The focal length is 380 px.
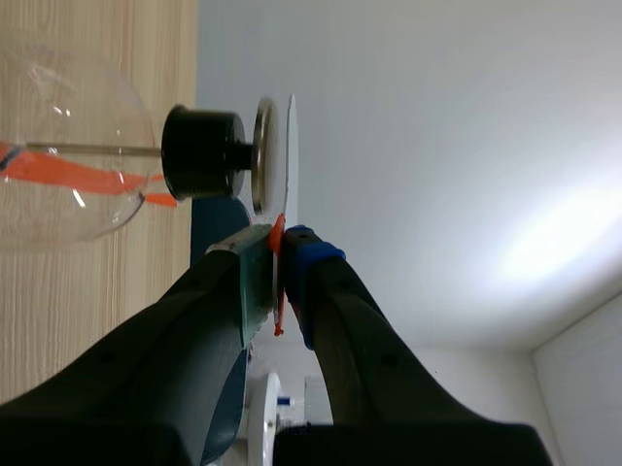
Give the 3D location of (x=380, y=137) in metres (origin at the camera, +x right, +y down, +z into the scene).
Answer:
(0.206, -0.302, 1.234)

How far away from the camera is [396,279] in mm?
1924

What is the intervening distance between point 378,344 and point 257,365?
271.4 cm

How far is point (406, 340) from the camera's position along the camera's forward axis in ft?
8.291

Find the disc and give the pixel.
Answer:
[293, 146]

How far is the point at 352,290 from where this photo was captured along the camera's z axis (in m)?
0.091

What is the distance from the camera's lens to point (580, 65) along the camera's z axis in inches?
40.65

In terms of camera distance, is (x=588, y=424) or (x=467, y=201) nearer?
(x=467, y=201)

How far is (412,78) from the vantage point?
42.07 inches

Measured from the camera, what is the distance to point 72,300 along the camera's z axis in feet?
0.887

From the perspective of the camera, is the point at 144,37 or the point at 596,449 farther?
the point at 596,449

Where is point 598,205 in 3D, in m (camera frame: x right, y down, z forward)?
(1.092, -0.098, 1.457)

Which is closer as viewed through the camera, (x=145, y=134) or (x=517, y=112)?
(x=145, y=134)

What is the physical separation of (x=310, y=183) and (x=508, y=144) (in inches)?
27.04

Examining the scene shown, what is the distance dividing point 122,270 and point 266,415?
2.146 metres

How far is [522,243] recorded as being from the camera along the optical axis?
1.662 m

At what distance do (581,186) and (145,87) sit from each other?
5.025ft

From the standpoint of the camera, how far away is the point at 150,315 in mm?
74
